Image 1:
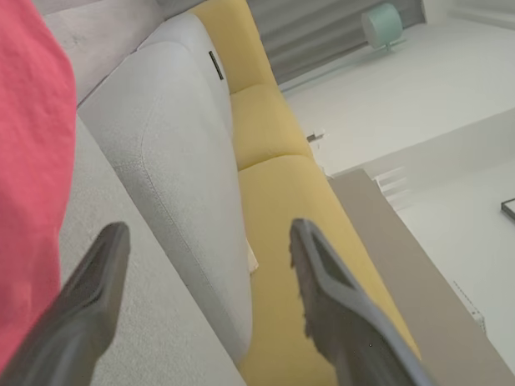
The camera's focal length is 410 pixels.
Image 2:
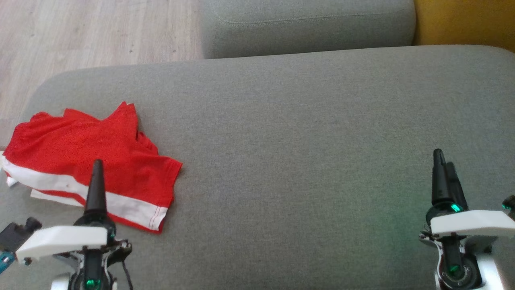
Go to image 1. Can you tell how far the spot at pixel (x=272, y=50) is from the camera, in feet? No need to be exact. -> 12
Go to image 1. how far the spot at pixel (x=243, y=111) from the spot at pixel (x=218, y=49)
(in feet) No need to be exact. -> 2
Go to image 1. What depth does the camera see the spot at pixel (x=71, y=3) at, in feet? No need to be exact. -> 5
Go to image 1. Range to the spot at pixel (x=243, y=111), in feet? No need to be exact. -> 8
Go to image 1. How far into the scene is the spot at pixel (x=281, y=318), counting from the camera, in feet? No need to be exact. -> 3
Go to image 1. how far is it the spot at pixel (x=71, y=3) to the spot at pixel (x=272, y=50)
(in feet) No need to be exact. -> 8
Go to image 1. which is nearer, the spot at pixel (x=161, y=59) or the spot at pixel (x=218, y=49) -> spot at pixel (x=161, y=59)
